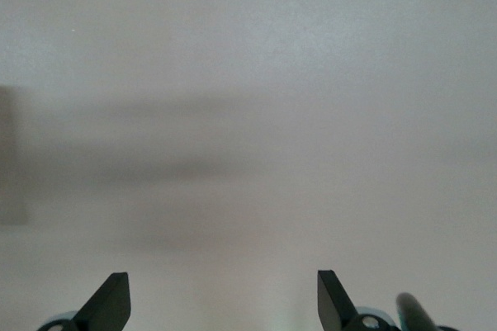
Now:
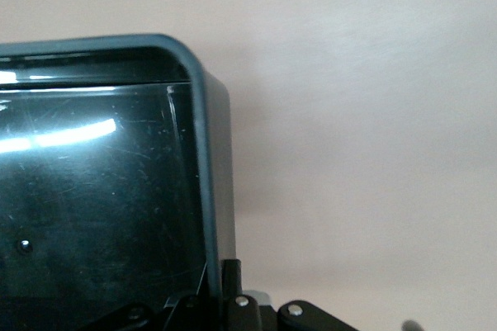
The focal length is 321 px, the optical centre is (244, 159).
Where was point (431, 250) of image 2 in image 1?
[269, 135]
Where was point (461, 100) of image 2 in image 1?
[290, 39]
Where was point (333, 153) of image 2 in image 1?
[213, 62]
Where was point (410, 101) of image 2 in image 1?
[261, 36]
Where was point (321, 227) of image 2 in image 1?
[202, 112]
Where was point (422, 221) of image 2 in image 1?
[265, 115]
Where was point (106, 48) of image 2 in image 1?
out of view
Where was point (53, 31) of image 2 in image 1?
out of view
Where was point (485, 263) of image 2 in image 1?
[301, 148]
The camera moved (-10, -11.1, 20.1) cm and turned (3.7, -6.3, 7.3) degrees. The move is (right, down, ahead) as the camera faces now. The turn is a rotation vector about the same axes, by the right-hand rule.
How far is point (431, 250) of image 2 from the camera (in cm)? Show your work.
In image 1: (269, 135)
Lens distortion: small
With the camera's turn undone = (269, 135) rotated by (-3.7, 6.3, -7.3) degrees = (303, 150)
Disparity in x = 303 − 431 = -128 px
Pixels from centre = 303 − 244 = 59 px
Depth = (focal length × move right − pixels from centre × move ahead) ÷ disparity = (321 × (-10) − 59 × 20.1) ÷ (-128) = (-3210 − 1185.9) ÷ (-128) = -4395.9 ÷ (-128) = 34.3 cm
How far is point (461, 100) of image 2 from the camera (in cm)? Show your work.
In image 1: (290, 39)
Lens distortion: small
With the camera's turn undone = (290, 39) rotated by (-3.7, 6.3, -7.3) degrees = (311, 53)
Disparity in x = 311 − 461 = -150 px
Pixels from centre = 311 − 244 = 67 px
Depth = (focal length × move right − pixels from centre × move ahead) ÷ disparity = (321 × (-10) − 67 × 20.1) ÷ (-150) = (-3210 − 1346.7) ÷ (-150) = -4556.7 ÷ (-150) = 30.4 cm
